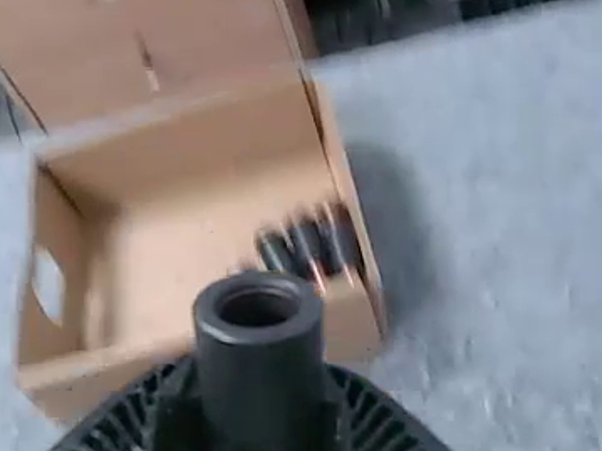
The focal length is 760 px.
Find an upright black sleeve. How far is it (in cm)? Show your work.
Location: (260, 357)
Edge pixels: (202, 400), (325, 391)
Apparent span = √((325 - 202)² + (400 - 391)²) = 123 px
True span ≈ 1.9 cm
Distance = focal length × true span / apparent span = 760 × 1.9 / 123 = 11.7 cm
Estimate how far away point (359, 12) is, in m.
1.540
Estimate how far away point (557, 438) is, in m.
0.354
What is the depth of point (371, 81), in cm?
54.4
